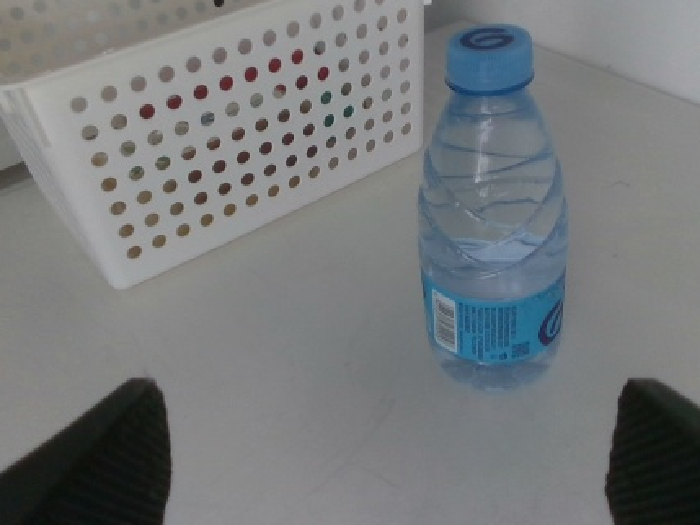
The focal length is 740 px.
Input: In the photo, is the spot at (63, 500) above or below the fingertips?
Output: In the photo, the spot at (63, 500) is below the fingertips.
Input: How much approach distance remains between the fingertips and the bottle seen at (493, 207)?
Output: 16.4 centimetres along the approach axis.
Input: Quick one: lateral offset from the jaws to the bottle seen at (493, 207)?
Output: Approximately 4.6 centimetres right.
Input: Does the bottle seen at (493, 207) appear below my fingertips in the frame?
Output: No.
